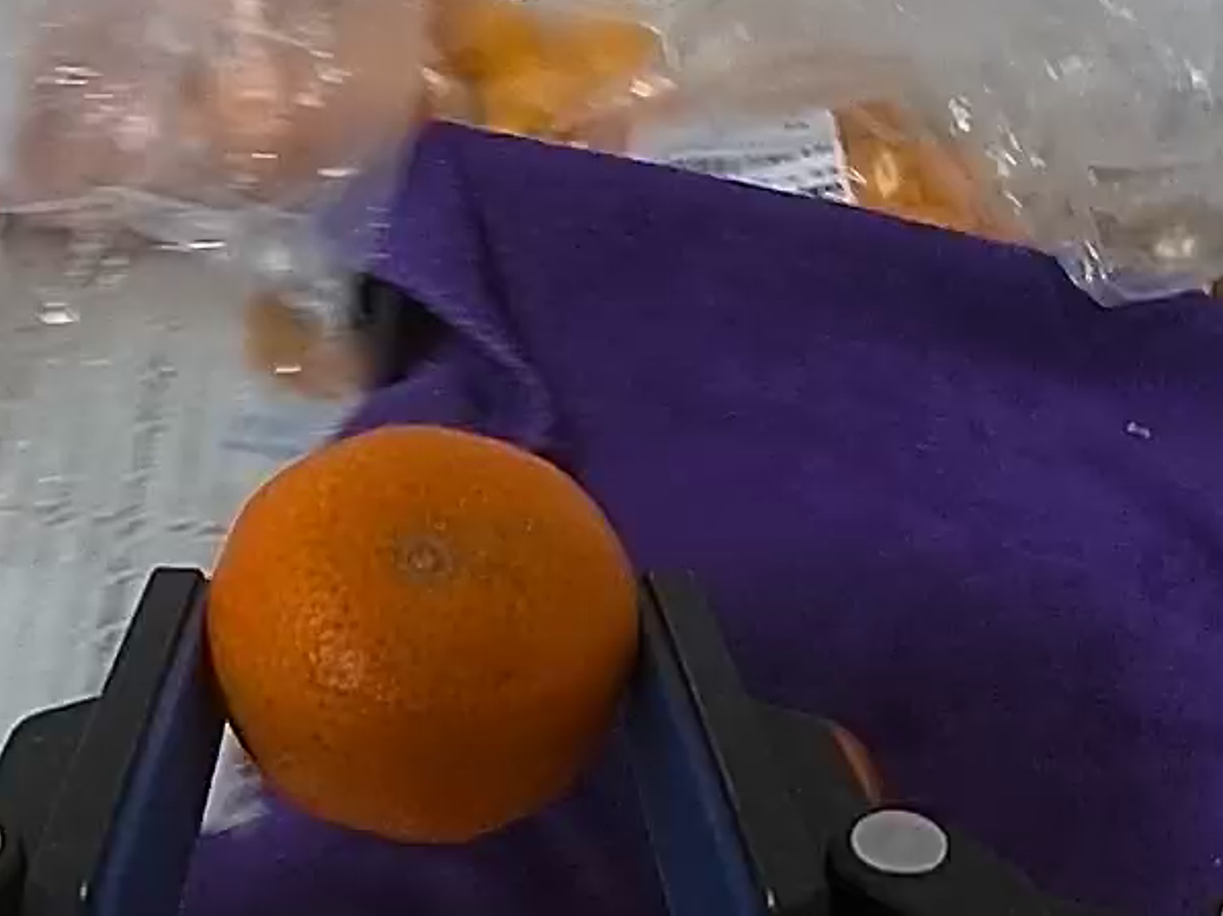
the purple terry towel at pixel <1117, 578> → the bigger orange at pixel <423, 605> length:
23.0 cm.
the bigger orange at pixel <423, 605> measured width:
3.7 cm.
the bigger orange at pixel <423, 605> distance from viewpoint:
10.4 cm.
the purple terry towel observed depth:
26.0 cm.
